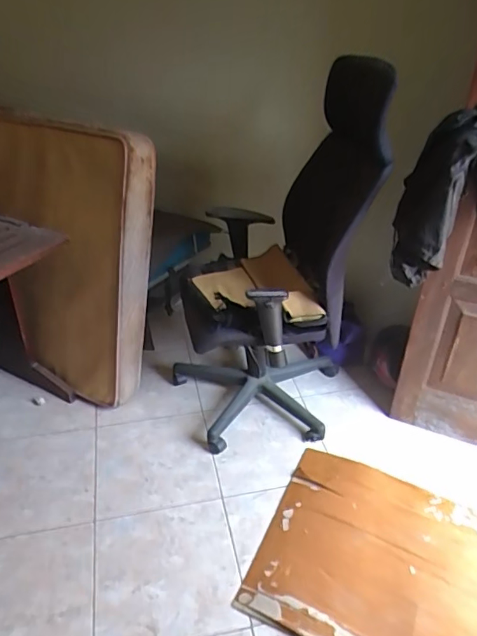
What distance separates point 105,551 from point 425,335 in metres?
1.248

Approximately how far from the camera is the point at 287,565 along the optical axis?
145.0 centimetres

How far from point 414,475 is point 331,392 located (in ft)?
1.475

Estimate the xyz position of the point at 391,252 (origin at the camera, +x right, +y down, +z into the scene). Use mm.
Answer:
(487, -210, 1617)

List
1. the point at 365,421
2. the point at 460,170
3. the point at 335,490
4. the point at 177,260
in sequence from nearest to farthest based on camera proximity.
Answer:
the point at 460,170 < the point at 335,490 < the point at 365,421 < the point at 177,260

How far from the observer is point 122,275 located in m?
1.687

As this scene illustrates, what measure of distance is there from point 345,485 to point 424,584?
371 millimetres

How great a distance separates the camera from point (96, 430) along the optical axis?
1864 mm

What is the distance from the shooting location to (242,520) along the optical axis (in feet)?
5.195

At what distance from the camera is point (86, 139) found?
1.697 meters

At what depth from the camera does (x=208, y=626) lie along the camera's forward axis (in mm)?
1338

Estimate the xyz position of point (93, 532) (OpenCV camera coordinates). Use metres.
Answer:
(-0.444, 0.654, 1.550)

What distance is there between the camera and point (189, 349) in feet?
7.336

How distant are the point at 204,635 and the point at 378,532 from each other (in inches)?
23.24

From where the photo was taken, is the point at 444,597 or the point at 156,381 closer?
the point at 444,597

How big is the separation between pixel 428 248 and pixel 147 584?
3.929ft

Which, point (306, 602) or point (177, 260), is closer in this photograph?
point (306, 602)

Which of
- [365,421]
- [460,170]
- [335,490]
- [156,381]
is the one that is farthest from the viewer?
[156,381]

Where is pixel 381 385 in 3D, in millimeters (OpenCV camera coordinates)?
(587, 279, 2087)

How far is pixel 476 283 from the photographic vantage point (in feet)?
5.208

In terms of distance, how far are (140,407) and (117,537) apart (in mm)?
555

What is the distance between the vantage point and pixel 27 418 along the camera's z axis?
192.3cm

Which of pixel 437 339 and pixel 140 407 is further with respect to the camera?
pixel 140 407
